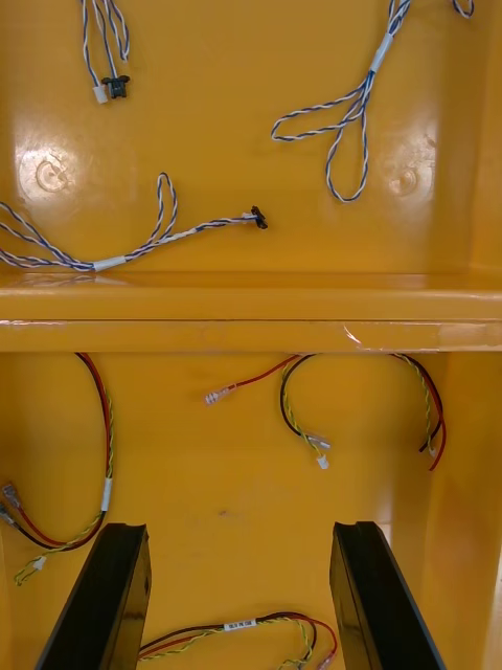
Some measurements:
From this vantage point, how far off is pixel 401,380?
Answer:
It's about 0.272 m away.
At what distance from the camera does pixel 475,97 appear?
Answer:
Around 0.239 m.
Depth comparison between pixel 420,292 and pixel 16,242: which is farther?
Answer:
Farther: pixel 16,242
